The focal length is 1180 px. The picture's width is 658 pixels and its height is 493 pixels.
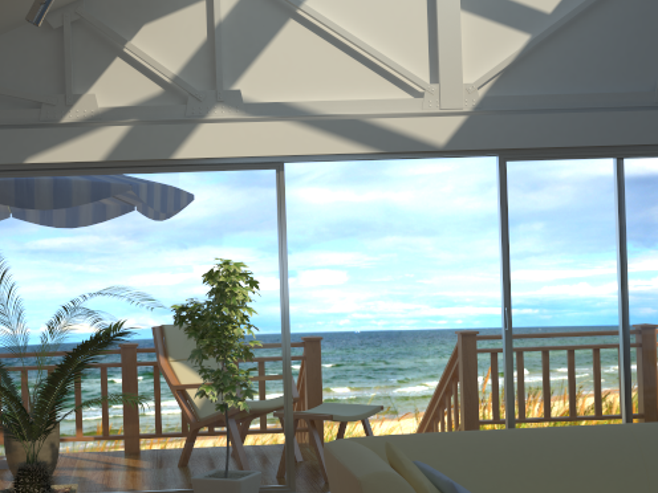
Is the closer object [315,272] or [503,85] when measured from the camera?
[503,85]

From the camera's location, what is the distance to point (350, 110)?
7012 millimetres

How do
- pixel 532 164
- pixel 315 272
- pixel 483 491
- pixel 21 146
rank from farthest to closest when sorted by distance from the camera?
pixel 315 272
pixel 532 164
pixel 21 146
pixel 483 491

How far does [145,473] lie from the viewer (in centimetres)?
684

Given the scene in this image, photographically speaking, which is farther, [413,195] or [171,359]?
[413,195]

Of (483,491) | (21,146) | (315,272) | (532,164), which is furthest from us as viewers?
(315,272)

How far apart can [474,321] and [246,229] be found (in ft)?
23.4

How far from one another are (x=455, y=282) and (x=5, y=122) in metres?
7.84

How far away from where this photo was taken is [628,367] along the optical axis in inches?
285

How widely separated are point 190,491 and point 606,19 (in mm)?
3764

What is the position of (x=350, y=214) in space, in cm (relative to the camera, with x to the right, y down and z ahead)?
(24, -37, 1371)

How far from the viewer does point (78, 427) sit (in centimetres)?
679

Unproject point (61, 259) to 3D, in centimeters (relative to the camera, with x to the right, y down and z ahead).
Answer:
(-157, 7, 680)

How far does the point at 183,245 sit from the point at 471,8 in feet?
7.31

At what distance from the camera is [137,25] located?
6890 millimetres

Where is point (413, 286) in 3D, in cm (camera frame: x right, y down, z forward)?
(96, 47, 1373)

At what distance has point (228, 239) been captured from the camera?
6959mm

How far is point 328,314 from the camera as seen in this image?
13657mm

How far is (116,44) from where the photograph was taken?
687 cm

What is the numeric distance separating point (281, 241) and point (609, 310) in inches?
78.9

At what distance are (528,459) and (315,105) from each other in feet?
9.88

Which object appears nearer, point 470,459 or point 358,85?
point 470,459

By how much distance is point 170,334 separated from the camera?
22.6 feet
